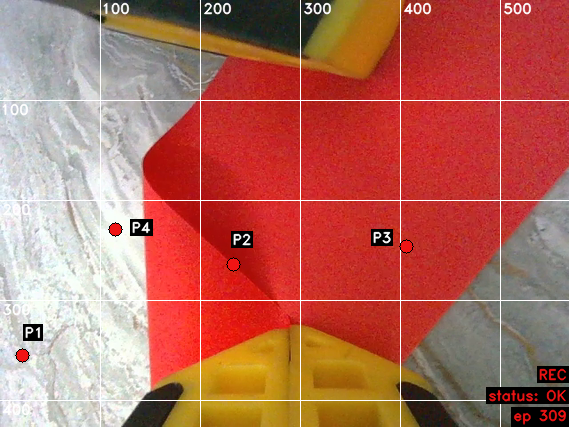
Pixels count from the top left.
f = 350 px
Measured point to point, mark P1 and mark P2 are 119 millimetres apart.
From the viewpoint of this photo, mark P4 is 133 millimetres away.
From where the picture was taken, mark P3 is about 86 millimetres away.
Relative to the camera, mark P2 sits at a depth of 107 millimetres.
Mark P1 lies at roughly 152 millimetres from the camera.
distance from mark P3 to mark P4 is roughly 107 millimetres
